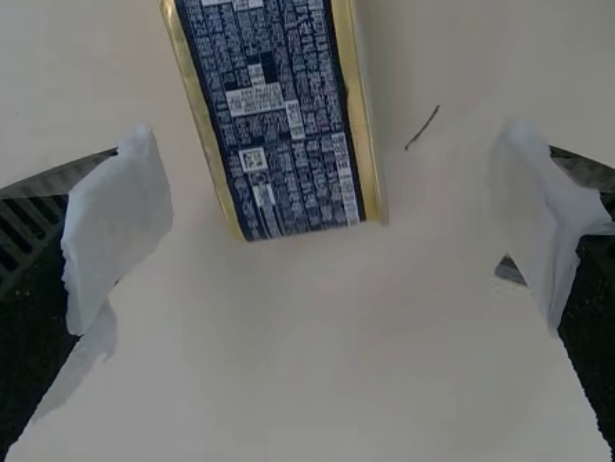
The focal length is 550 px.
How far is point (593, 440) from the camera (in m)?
0.329
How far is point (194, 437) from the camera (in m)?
0.273
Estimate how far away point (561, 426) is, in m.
0.318
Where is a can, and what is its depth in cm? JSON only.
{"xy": [257, 2], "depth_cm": 14.2}
